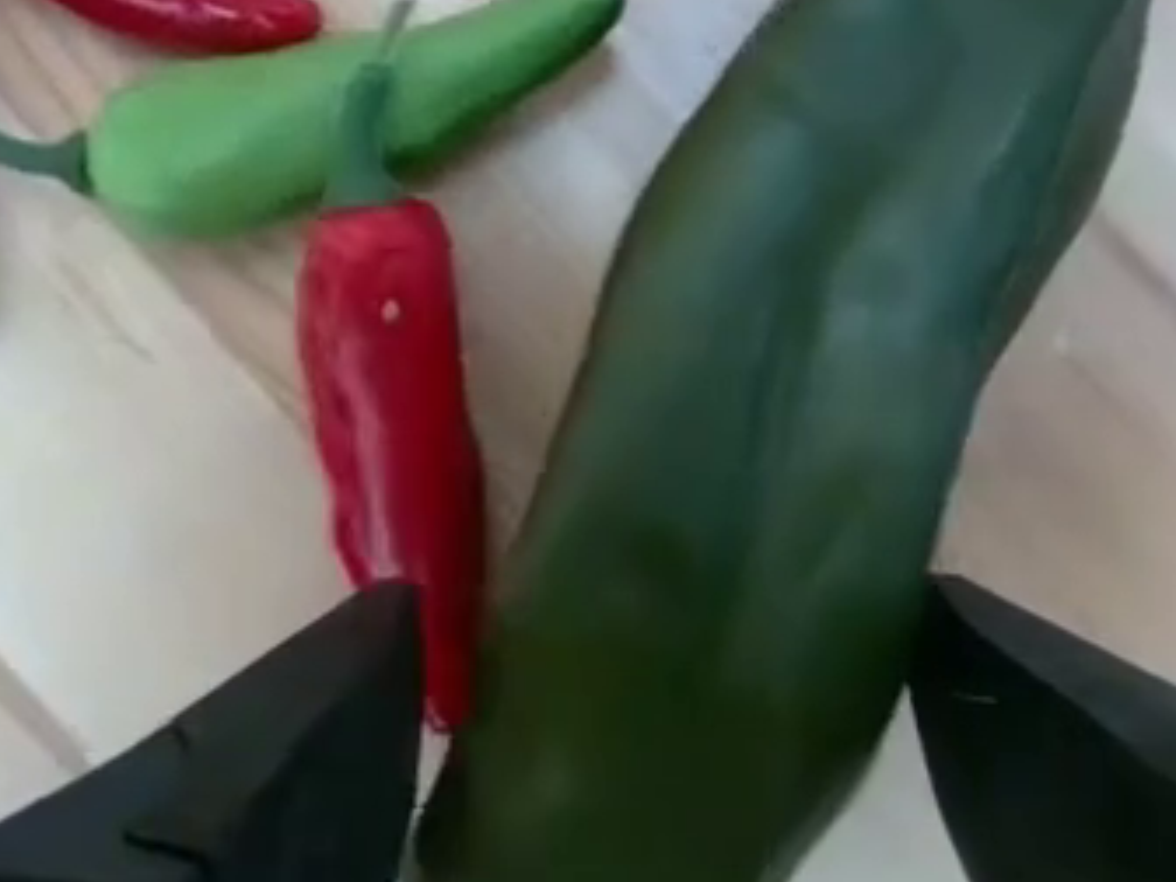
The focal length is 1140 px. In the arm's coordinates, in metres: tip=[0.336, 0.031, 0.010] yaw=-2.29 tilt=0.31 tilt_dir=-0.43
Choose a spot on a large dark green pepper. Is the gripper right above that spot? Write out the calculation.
Large dark green pepper: pixel (775, 467)
Going straight down, the gripper lands at: (677, 630)
Gap right in the picture ≈ 0.008 m
Gap up in the picture ≈ 0.017 m
Picture right, in the arm's axes = (cos(yaw), sin(yaw)) = (cos(-2.29), sin(-2.29)) = (-0.659, -0.752)
Picture up, in the arm's axes = (-sin(yaw), cos(yaw)) = (0.752, -0.659)
Move = gap right × picture right + gap up × picture up = 0.008 × (-0.659, -0.752) + 0.017 × (0.752, -0.659) = (0.008, -0.017) m
Goal = tip + move = (0.336, 0.031) + (0.008, -0.017) = (0.344, 0.014) m
Distance to move = √(0.008² + (-0.017)²) = 0.019 m
Lined up (within 0.02 m)? 0.019 < 0.02, so yes
